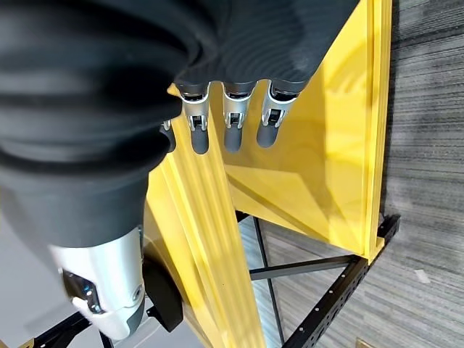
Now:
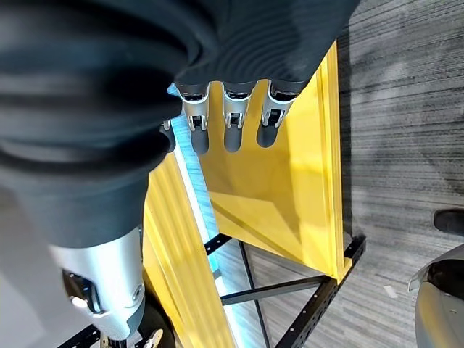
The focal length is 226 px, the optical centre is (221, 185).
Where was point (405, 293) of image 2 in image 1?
[439, 279]
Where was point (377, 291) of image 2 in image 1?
[406, 276]
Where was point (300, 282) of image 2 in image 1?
[323, 261]
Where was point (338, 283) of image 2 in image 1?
[369, 263]
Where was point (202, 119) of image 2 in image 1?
on the gripper
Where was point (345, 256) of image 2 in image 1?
[378, 235]
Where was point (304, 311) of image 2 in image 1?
[330, 291]
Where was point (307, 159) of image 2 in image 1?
[346, 119]
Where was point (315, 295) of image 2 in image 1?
[343, 275]
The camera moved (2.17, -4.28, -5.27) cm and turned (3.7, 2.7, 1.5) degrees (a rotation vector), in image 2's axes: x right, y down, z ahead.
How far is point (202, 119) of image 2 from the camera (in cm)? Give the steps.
Same point in image 1: it moves with the camera, so can't triangulate
Estimated depth: about 16.2 cm
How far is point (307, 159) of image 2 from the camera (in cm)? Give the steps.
Same point in image 1: (346, 119)
Lens distortion: small
Corrected for the turn = (346, 119) rotated by (-3.7, -2.7, -1.5) degrees = (329, 133)
Disparity in y = 133 - 159 = -26 px
Pixels from centre = 133 - 185 = -52 px
Depth = (focal length * move down - pixels from centre * move ahead) / disparity = (226 * (-4.28) - (-52) * (-5.27)) / (-26) = (-967.28 - 274.04) / (-26) = -1241.32 / (-26) = 47.7 cm
